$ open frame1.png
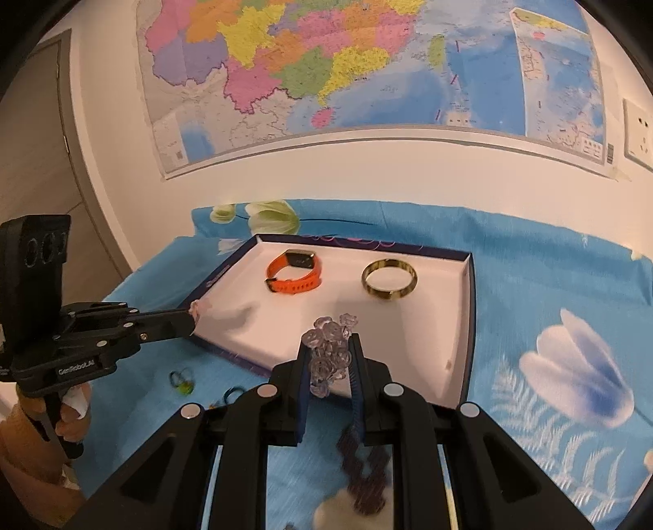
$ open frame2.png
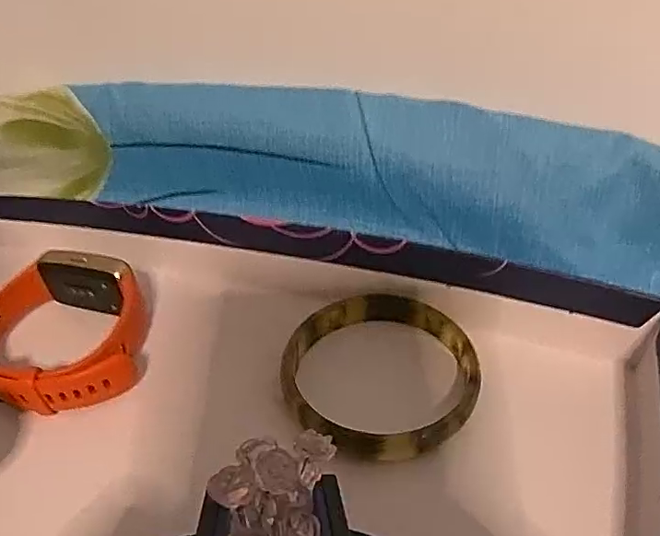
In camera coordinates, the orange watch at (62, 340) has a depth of 19.5 centimetres.
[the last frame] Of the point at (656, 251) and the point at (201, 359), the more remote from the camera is the point at (656, 251).
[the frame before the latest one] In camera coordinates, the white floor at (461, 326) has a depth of 20.7 centimetres.
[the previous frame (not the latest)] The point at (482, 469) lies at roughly 4.1 centimetres from the camera.
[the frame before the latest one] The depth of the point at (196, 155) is 44.9 centimetres.
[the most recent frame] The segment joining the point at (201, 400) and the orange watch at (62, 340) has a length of 6.6 centimetres.
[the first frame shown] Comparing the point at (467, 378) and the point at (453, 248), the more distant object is the point at (453, 248).
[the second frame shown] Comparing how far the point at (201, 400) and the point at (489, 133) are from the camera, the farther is the point at (489, 133).
